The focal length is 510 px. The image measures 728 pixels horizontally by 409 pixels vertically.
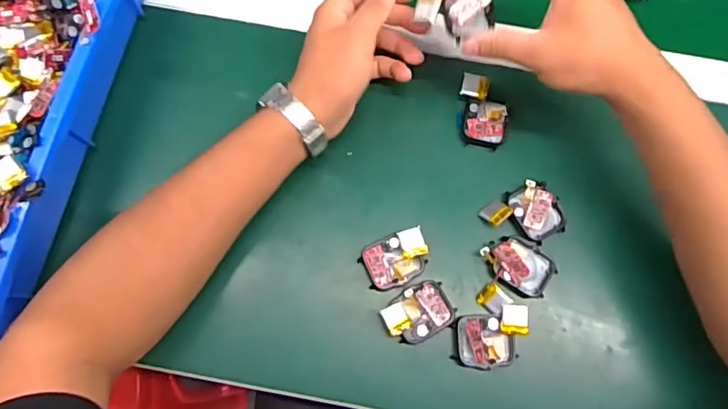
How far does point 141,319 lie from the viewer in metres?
0.34

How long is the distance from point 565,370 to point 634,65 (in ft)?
0.72

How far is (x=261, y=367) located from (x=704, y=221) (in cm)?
32.7

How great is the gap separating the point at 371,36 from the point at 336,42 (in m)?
0.03

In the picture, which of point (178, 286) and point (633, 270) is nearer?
point (178, 286)

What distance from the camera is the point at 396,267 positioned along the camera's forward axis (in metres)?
0.40

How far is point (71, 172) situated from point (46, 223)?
45mm

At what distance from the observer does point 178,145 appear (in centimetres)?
47.9

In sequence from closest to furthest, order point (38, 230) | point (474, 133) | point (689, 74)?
point (38, 230) < point (474, 133) < point (689, 74)

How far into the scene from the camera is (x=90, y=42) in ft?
1.21

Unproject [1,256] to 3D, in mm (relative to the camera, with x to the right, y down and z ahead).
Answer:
(-236, 34, 333)

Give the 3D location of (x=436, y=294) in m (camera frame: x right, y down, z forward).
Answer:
(0.055, 0.068, 0.386)

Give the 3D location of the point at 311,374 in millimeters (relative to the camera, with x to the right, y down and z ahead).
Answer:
(-42, 134, 404)

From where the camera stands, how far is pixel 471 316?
0.39 meters

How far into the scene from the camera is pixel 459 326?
0.38 m

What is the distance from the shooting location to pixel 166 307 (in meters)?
0.36

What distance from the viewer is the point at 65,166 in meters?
0.38

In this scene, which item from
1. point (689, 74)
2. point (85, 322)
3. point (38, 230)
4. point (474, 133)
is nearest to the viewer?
point (85, 322)

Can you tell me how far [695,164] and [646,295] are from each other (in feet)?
0.49

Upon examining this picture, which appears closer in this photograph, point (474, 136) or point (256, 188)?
point (256, 188)

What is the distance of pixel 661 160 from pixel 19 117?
43.5 centimetres

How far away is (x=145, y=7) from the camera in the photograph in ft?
1.45

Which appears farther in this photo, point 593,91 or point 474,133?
point 474,133
